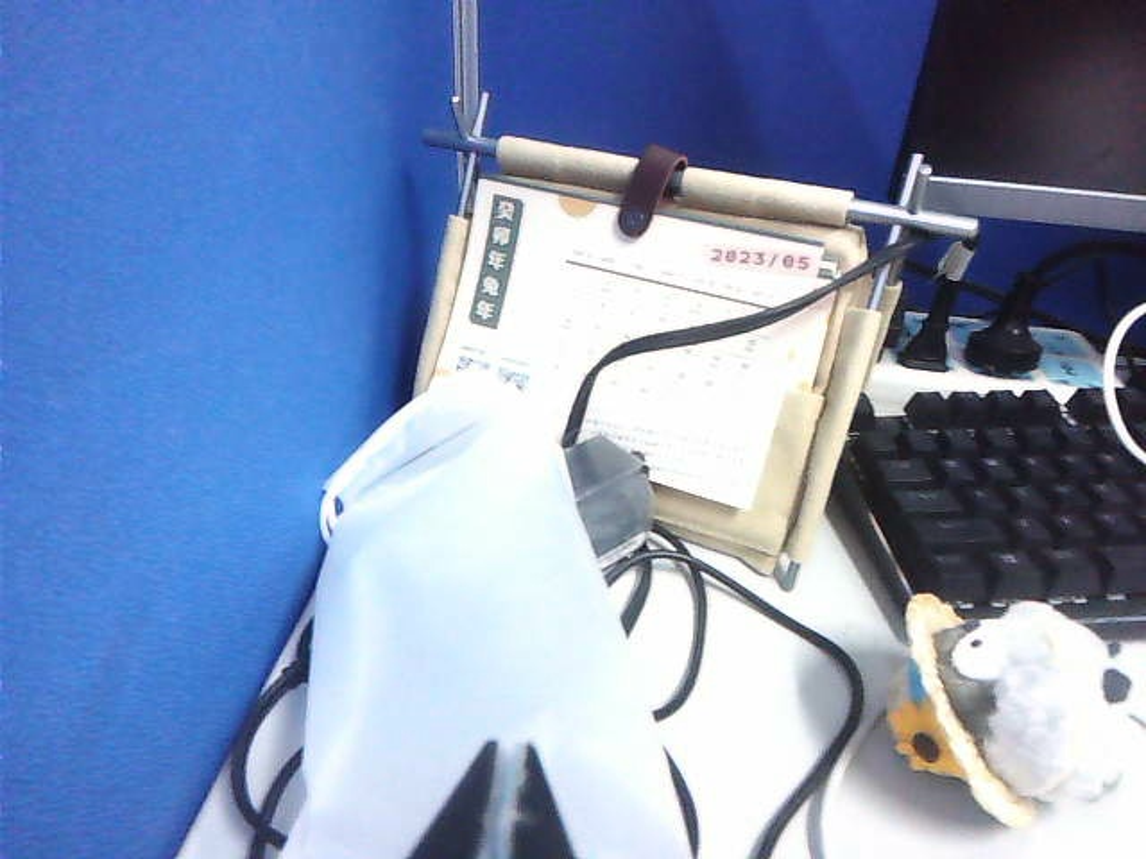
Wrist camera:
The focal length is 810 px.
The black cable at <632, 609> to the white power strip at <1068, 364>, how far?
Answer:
Around 32.0 centimeters.
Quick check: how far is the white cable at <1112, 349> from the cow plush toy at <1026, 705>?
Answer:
Around 19.6 centimeters.
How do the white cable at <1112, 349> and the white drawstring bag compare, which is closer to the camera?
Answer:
The white drawstring bag.
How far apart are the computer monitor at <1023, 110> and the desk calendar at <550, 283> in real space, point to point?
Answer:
Around 21.8 centimeters.
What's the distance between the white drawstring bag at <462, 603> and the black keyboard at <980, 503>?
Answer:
Around 22.7 centimeters.
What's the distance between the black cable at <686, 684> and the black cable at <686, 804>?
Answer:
Around 4.8 centimeters.
